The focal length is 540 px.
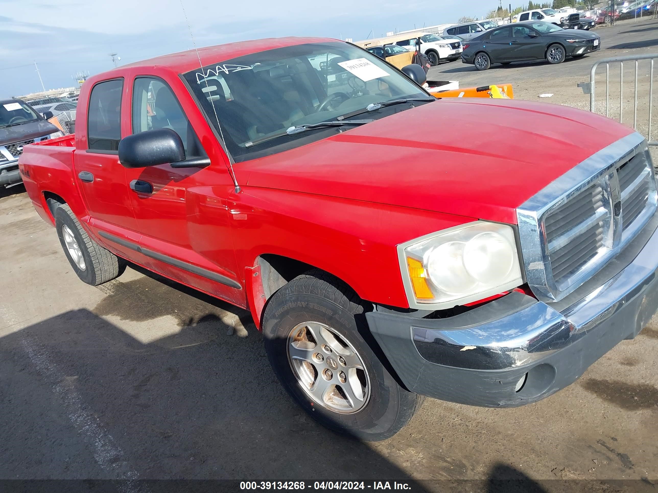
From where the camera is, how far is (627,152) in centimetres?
249

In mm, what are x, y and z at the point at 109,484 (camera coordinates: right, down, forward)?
(-1103, 1195, 2736)

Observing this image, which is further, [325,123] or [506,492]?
[325,123]

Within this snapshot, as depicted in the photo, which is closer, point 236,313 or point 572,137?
point 572,137

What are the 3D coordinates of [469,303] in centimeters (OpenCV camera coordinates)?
(53, 21, 206)

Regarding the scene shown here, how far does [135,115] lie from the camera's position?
3641mm

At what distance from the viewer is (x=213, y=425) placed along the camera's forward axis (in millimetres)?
3074

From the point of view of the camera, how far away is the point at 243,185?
107 inches

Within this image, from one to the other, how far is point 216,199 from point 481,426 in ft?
5.90

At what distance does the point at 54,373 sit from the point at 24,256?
353cm

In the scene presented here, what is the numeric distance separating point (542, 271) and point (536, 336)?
9.6 inches

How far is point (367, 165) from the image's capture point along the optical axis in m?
2.43

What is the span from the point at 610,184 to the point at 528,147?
37cm

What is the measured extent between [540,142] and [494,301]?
2.61ft

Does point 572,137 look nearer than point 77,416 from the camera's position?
Yes

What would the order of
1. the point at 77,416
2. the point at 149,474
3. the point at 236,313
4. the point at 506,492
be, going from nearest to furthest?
1. the point at 506,492
2. the point at 149,474
3. the point at 77,416
4. the point at 236,313

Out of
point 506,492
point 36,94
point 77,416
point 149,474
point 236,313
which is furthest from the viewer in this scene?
point 36,94

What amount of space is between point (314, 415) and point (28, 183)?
166 inches

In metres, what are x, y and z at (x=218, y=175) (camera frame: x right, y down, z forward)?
(-0.58, -0.37, 2.86)

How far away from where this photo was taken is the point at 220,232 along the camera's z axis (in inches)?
115

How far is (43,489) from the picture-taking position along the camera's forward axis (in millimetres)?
2783

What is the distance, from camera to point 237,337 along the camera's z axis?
3986mm

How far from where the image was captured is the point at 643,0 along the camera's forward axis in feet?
117
